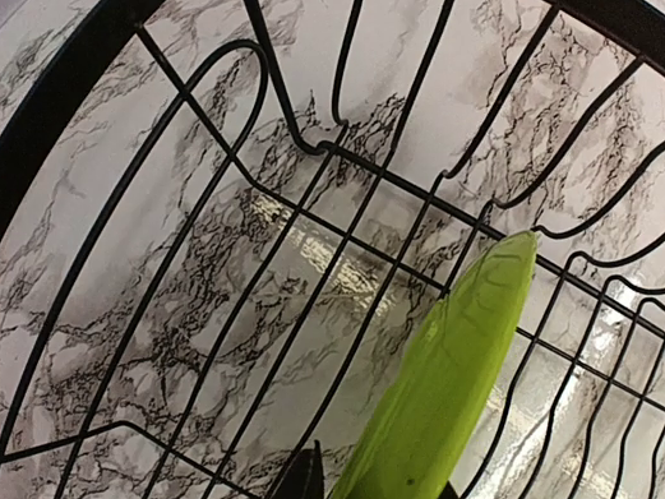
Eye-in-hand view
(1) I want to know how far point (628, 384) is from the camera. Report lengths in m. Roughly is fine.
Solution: 0.20 meters
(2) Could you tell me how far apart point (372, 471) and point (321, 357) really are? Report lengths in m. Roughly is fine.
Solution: 0.13 meters
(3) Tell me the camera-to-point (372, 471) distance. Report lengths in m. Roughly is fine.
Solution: 0.08 meters
